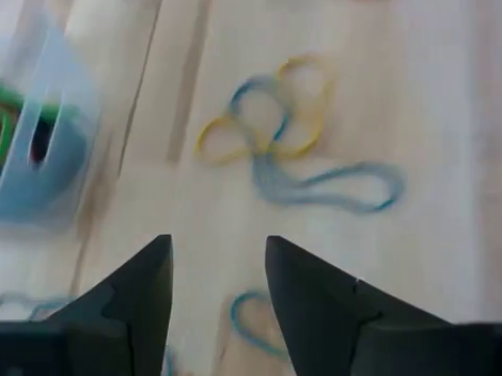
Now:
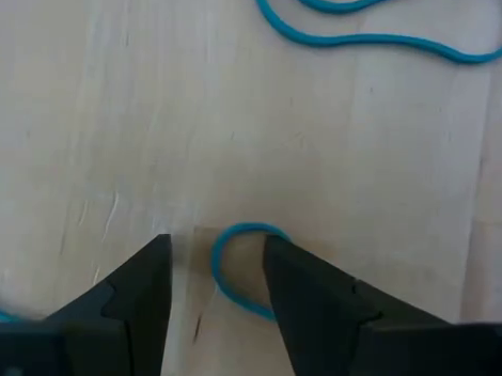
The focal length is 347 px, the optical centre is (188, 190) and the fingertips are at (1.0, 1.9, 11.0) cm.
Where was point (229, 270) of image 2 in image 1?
[241, 319]
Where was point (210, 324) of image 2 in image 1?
[231, 352]
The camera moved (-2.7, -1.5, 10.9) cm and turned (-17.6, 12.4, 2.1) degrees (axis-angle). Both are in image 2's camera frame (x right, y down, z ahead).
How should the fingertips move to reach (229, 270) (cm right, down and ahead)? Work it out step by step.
Match in image 1: (241, 319)
Lens distortion: small
Without the rotation = (241, 319) rotated by (17.6, -12.4, -2.1) degrees = (166, 205)
Disparity in y = 205 - 270 = -65 px
Pixels from centre = 205 - 190 = 15 px
Depth = (focal length * move down - pixels from centre * move ahead) / disparity = (347 * (-1.5) - 15 * 10.9) / (-65) = (-520.5 - 163.5) / (-65) = -684 / (-65) = 10.5 cm
Right of the camera = (x - centre x) * depth / focal length = (229 - 188) * 10.5 / 347 = 1.2 cm
Down from the camera = (y - centre y) * depth / focal length = (270 - 190) * 10.5 / 347 = 2.4 cm
From the fingertips = (right, down, depth) - fingertips = (1.2, 2.4, 10.5) - (1.0, 1.9, 11.0) = (0.2, 0.5, -0.5) cm
If I closed now, would that point be between the fingertips? yes
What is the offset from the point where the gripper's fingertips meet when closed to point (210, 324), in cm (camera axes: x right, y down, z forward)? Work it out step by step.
Match in image 1: (231, 352)
Lens distortion: small
Without the rotation = (231, 352) rotated by (17.6, -12.4, -2.1) degrees = (158, 234)
Disparity in y = 234 - 324 = -90 px
Pixels from centre = 234 - 190 = 44 px
Depth = (focal length * move down - pixels from centre * move ahead) / disparity = (347 * (-1.5) - 44 * 10.9) / (-90) = (-520.5 - 479.6) / (-90) = -1000.1 / (-90) = 11.1 cm
Right of the camera = (x - centre x) * depth / focal length = (210 - 188) * 11.1 / 347 = 0.7 cm
Down from the camera = (y - centre y) * depth / focal length = (324 - 190) * 11.1 / 347 = 4.3 cm
From the fingertips = (right, down, depth) - fingertips = (0.7, 4.3, 11.1) - (1.0, 1.9, 11.0) = (-0.3, 2.4, 0.1) cm
If I closed now, would that point be between the fingertips? no
